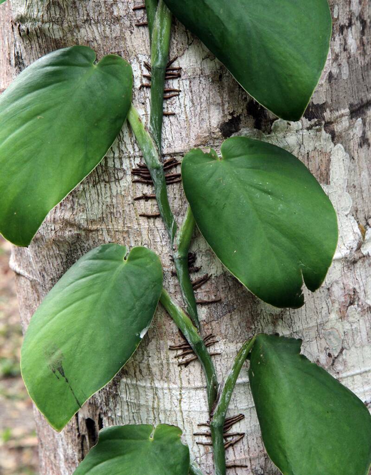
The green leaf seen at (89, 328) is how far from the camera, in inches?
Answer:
That's 19.7 in.
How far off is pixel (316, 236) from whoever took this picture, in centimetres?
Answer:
Estimated at 48.8 cm.
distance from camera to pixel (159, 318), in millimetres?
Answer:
Looks like 541 mm.
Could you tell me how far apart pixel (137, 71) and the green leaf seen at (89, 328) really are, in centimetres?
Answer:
They're about 17.1 cm apart.
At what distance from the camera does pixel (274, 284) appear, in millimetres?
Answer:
Close to 479 mm.
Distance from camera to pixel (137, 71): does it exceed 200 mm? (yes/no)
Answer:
Yes
